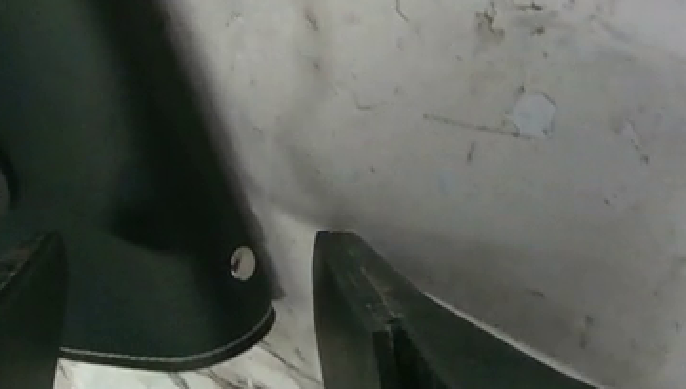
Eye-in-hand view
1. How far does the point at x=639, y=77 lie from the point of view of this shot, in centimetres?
12 centimetres
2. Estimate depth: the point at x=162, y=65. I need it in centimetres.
15 centimetres
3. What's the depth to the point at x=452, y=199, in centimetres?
14 centimetres
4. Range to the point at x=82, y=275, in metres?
0.17 metres
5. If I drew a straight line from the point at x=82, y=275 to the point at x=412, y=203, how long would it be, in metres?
0.07 metres
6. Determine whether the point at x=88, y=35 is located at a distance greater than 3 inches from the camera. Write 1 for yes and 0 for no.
1
